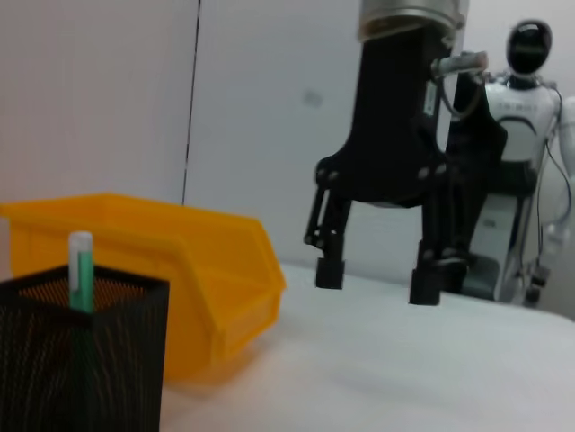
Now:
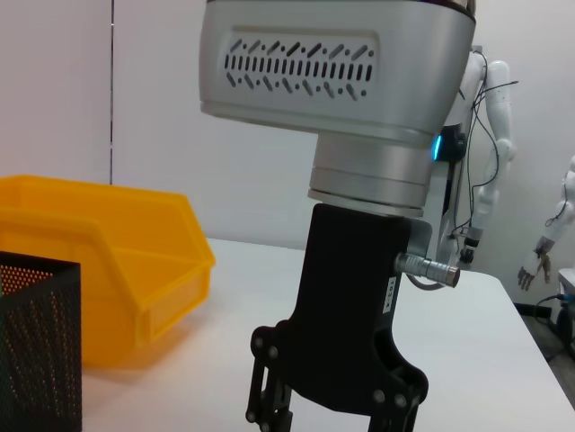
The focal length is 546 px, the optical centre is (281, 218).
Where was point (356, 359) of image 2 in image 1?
moved
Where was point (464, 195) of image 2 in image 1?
[532, 233]
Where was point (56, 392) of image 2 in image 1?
[140, 402]
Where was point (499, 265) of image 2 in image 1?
[568, 308]
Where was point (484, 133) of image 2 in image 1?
[557, 171]
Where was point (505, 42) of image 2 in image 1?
out of view
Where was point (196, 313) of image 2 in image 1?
[263, 336]
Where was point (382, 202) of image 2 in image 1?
moved
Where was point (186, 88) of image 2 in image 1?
[260, 116]
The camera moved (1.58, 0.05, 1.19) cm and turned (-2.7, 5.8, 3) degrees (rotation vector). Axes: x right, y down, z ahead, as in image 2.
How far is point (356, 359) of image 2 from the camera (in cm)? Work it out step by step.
Match in image 1: it moved, so can't triangulate
Depth by eye ≈ 20.5 cm
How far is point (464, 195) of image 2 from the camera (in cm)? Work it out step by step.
Match in image 1: (532, 233)
Lens distortion: small
Corrected for the turn = (532, 233) rotated by (2.7, -5.8, -3) degrees = (468, 196)
Parallax in x = 468 - 464 = 4 px, too small to triangulate
Depth by eye ≈ 242.0 cm
